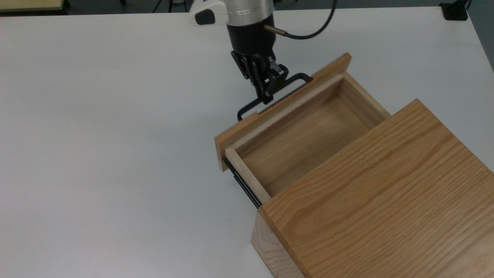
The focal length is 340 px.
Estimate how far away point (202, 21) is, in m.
0.519
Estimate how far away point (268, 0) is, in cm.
49.4
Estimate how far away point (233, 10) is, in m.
0.490
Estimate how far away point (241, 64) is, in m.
0.634
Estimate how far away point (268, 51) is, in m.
0.551
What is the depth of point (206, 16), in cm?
51.2
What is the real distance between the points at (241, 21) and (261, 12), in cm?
3.1
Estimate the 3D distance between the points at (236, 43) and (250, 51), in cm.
2.6
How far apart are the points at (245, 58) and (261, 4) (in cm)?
11.7
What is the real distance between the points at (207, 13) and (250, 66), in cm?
13.1
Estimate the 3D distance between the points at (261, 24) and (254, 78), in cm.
11.6
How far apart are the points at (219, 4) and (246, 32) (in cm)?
5.7
